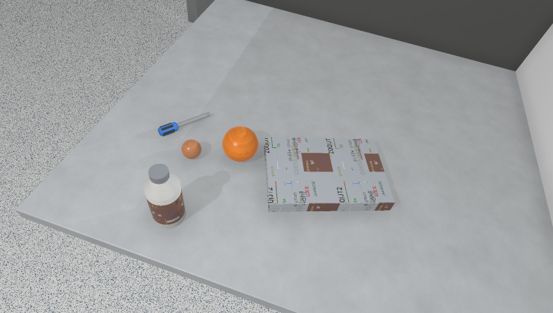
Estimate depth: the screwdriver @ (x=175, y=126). approximately 747 mm
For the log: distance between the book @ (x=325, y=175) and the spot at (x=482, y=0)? approximately 711 mm
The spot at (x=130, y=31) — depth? approximately 2085 mm
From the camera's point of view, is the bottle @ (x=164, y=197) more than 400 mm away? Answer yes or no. yes
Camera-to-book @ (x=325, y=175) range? approximately 693 mm
